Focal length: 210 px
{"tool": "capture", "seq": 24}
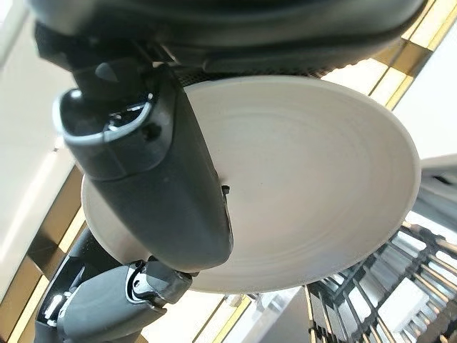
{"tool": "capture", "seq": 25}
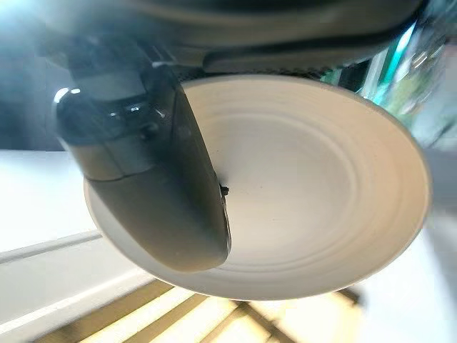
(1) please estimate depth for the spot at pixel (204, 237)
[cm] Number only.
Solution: 7.8
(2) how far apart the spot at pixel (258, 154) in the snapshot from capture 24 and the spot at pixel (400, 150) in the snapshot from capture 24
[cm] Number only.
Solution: 7.2
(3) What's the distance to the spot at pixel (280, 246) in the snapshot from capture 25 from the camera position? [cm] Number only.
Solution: 18.4
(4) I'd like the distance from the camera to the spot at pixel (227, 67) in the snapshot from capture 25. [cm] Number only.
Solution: 8.3
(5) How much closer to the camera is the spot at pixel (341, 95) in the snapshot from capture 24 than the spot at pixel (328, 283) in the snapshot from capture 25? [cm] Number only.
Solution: 8.4
